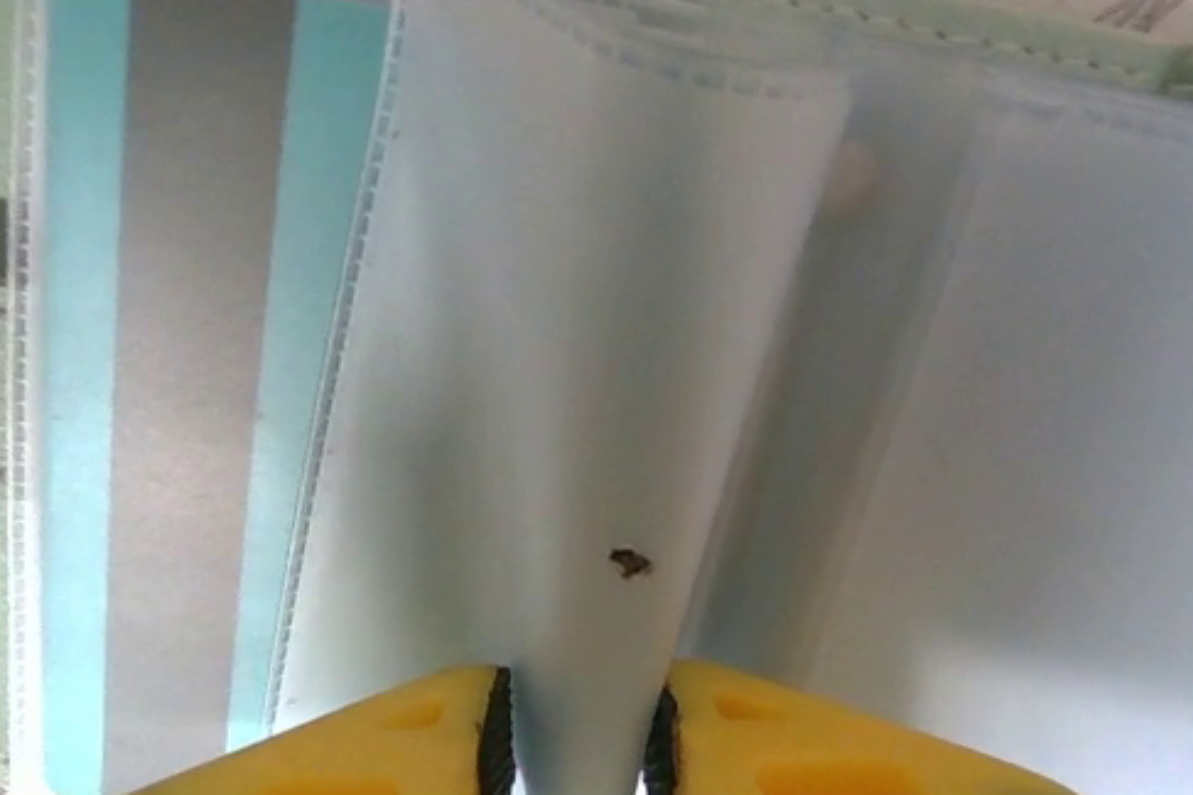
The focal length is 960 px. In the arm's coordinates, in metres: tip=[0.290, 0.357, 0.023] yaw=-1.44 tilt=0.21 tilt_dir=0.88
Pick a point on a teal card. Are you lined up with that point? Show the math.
Teal card: pixel (180, 366)
Going straight down, the gripper lands at: (579, 705)
Error right in the image ≈ -0.037 m
Error up in the image ≈ 0.034 m
Image right, in the arm's axes = (cos(yaw), sin(yaw)) = (cos(-1.44), sin(-1.44)) = (0.130, -0.991)
Image up, in the arm's axes = (-sin(yaw), cos(yaw)) = (0.991, 0.130)
Move = error right × image right + error up × image up = -0.037 × (0.130, -0.991) + 0.034 × (0.991, 0.130) = (0.029, 0.041) m
New position = tip + move = (0.290, 0.357) + (0.029, 0.041) = (0.319, 0.398) m
Distance to move = √(0.029² + 0.041²) = 0.050 m
Lined up (within 0.02 m)? 0.050 ≥ 0.02, so no
